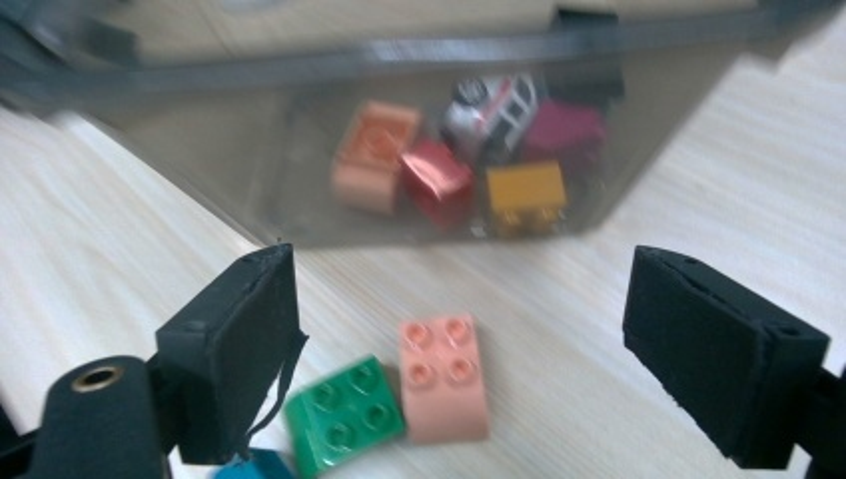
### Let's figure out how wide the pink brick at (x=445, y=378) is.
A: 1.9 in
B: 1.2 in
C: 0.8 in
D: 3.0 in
B

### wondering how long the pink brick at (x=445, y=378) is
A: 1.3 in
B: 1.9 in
B

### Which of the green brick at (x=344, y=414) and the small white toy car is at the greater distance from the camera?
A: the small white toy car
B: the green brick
B

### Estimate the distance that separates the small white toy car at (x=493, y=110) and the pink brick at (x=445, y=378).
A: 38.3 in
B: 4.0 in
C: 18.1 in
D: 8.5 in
B

